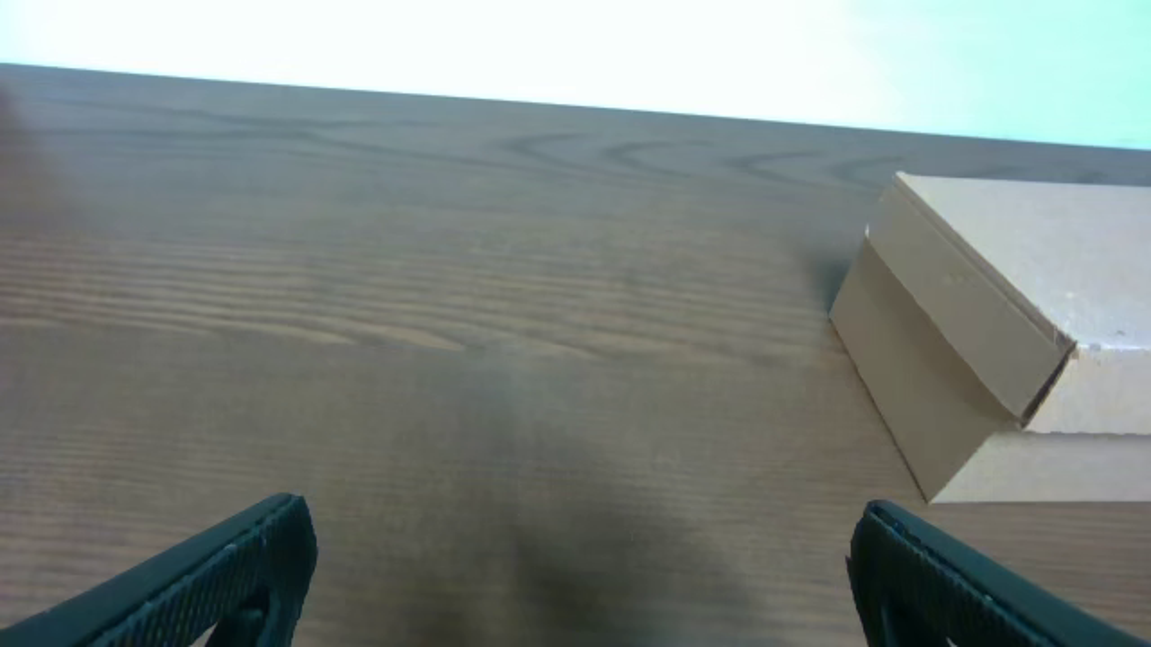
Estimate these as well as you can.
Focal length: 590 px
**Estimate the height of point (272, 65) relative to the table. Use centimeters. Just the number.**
1.9

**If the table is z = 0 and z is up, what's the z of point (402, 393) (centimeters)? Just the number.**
0.0

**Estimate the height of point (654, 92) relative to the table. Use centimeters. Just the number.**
1.9

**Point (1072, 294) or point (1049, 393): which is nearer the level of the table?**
point (1049, 393)

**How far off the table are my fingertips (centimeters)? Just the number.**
14.4

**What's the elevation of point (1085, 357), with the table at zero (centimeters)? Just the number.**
10.2

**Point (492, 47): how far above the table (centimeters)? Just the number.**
5.0

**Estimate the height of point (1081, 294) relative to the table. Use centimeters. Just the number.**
10.7

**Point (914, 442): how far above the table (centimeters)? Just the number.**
1.5

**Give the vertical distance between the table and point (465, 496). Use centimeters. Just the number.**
0.0

